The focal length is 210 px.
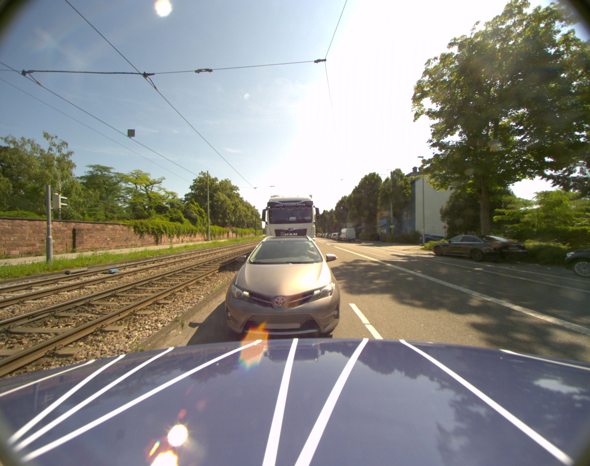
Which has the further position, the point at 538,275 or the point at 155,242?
the point at 155,242

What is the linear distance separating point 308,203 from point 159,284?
704cm

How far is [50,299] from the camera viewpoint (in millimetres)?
5315

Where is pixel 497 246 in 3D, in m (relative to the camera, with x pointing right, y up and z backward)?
(9.96, -0.54, -10.24)

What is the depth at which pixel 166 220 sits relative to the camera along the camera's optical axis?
83.4 ft

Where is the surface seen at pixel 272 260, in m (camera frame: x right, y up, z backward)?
(-0.58, -0.62, -5.12)

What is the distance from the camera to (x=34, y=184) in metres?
25.0

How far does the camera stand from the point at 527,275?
8003 millimetres

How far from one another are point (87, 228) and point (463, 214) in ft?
106

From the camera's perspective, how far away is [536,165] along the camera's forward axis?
503 inches

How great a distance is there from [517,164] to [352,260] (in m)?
12.4

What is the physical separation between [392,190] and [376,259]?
2269 cm

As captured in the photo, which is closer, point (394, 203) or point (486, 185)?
point (486, 185)

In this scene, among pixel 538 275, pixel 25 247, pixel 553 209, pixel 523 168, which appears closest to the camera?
pixel 538 275

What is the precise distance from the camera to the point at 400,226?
3523cm

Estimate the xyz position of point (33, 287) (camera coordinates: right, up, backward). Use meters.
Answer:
(-7.79, -1.55, -6.14)

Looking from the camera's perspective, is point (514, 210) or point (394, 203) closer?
point (514, 210)

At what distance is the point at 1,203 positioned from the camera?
83.4 feet

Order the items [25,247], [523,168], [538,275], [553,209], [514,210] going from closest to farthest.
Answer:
[538,275] < [25,247] < [523,168] < [553,209] < [514,210]

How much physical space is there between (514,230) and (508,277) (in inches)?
472

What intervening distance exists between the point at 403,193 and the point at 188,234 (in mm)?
30304

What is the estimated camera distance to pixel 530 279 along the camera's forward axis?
23.8 feet

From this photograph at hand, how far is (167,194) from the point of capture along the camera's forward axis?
40942 millimetres
